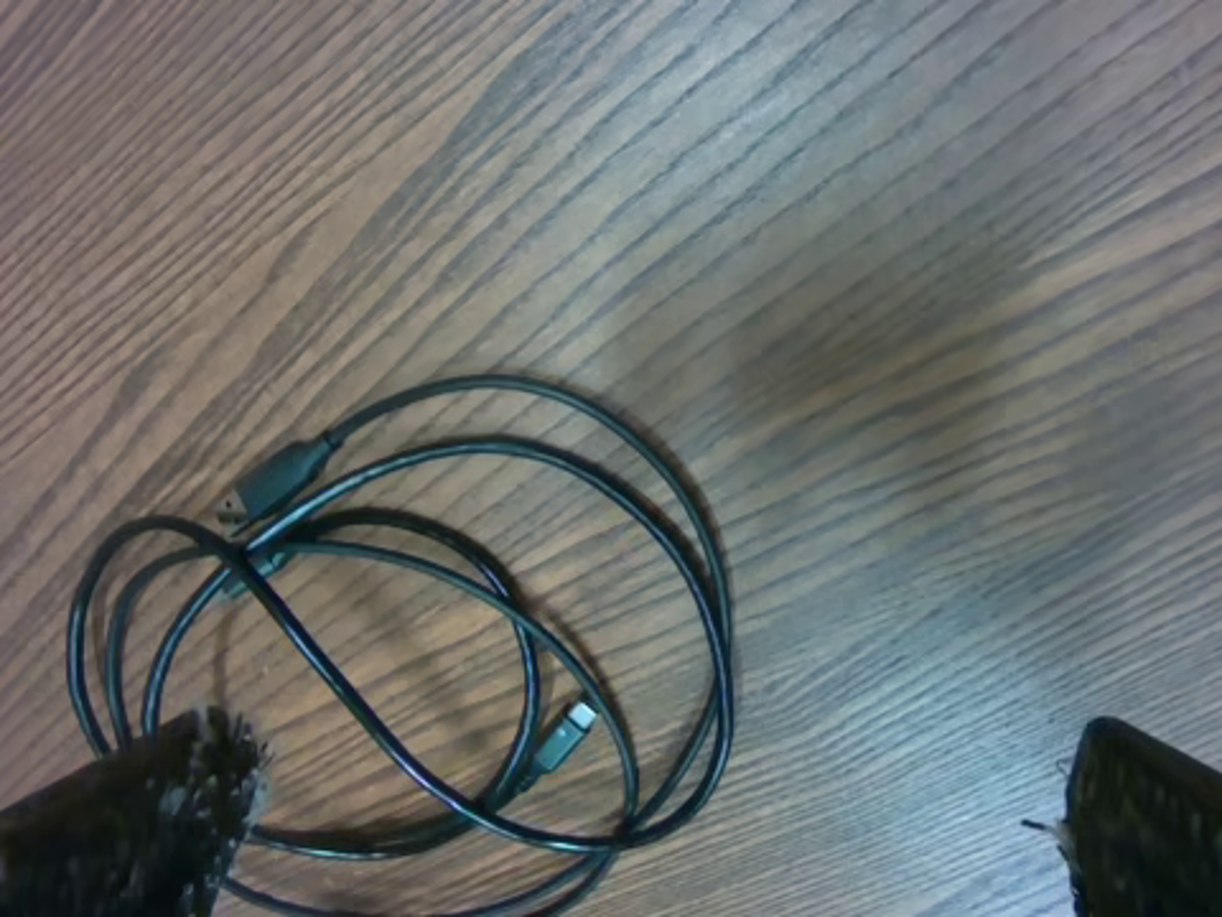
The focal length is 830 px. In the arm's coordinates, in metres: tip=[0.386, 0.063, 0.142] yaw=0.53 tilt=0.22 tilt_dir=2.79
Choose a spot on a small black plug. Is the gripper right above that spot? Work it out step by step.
Small black plug: at (268, 485)
Spot straight below the gripper: (748, 442)
Gap right in the picture ≈ -0.157 m
Gap up in the picture ≈ -0.022 m
Picture right, in the arm's axes = (cos(yaw), sin(yaw)) = (cos(0.53), sin(0.53)) = (0.863, 0.506)
Picture up, in the arm's axes = (-sin(yaw), cos(yaw)) = (-0.506, 0.863)
Move = gap right · picture right + gap up · picture up = -0.157 · (0.863, 0.506) + (-0.022) · (-0.506, 0.863) = (-0.124, -0.098) m
Goal = tip + move = (0.386, 0.063) + (-0.124, -0.098) = (0.262, -0.035) m
Length of the move = √((-0.124)² + (-0.098)²) = 0.158 m
Lined up (within 0.02 m)? 0.158 ≥ 0.02, so no
